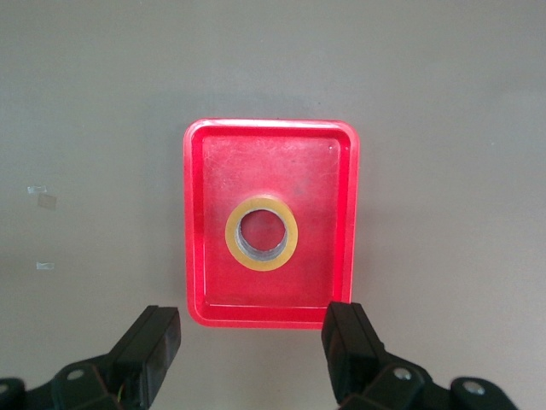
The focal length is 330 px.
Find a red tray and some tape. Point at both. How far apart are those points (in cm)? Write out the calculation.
Red tray: at (270, 183), depth ≈ 53.0 cm
Tape: at (257, 260), depth ≈ 50.4 cm
Difference across the image ≈ 12.0 cm
Depth difference = 53.0 - 50.4 = 2.6 cm
Straight-line distance = √(difference across the image² + depth difference²) = √(12.0² + 2.6²) = 12.3 cm
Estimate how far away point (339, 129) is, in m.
0.49
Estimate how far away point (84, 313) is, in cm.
57.3
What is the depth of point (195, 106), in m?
0.52
